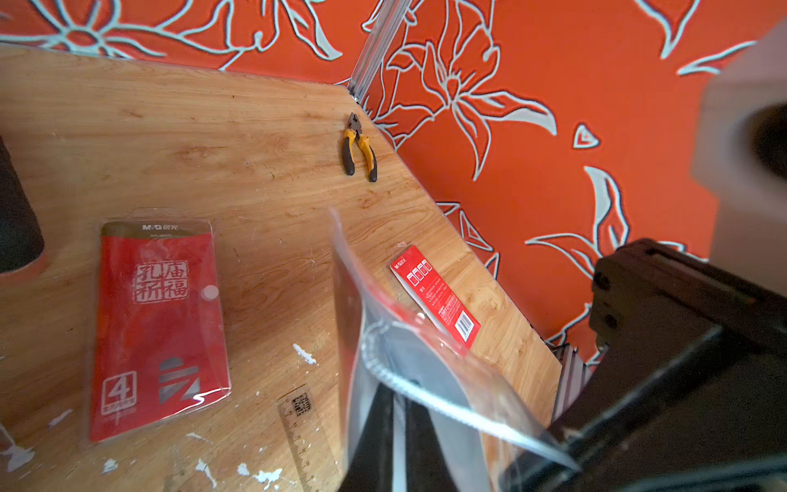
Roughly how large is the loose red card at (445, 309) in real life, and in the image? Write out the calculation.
True size ≈ 16.5 cm
Edge pixels: (399, 253), (473, 343)
Apparent size = √((473 − 399)² + (343 − 253)²) = 117 px
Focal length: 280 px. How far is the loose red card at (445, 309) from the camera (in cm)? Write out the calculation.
Distance from the camera = focal length × true size ÷ apparent size = 280 × 16.5 ÷ 117 = 39.5 cm
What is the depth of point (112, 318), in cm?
21.1
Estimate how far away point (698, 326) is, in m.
0.087
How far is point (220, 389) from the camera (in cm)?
22.0
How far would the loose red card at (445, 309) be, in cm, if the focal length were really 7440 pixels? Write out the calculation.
Distance from the camera = focal length × true size ÷ apparent size = 7440 × 16.5 ÷ 117 = 1049.2 cm
